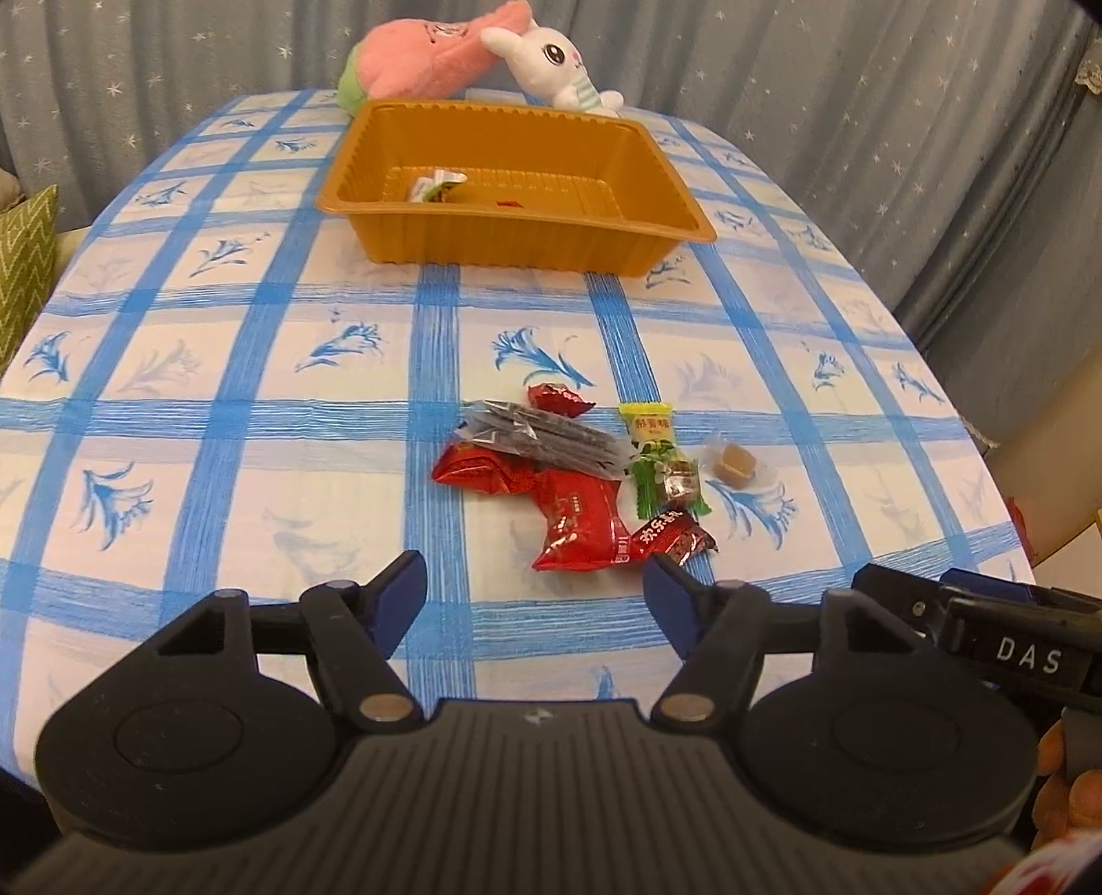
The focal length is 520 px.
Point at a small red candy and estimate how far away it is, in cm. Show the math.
Pixel: (556, 399)
Opposite edges: (528, 392), (592, 408)
Size in the image = √((592 - 528)² + (408 - 392)²) = 66 px
Real size ≈ 3.5 cm
Depth = focal length · real size / size in the image = 520 · 3.5 / 66 = 27.6 cm
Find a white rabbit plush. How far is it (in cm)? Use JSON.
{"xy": [545, 63], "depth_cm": 45.0}
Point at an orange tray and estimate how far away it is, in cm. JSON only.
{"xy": [603, 200], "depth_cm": 44.5}
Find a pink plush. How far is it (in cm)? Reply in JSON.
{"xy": [407, 57], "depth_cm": 43.4}
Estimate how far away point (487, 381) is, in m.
0.290
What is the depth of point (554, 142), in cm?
43.3
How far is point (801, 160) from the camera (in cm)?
82.8
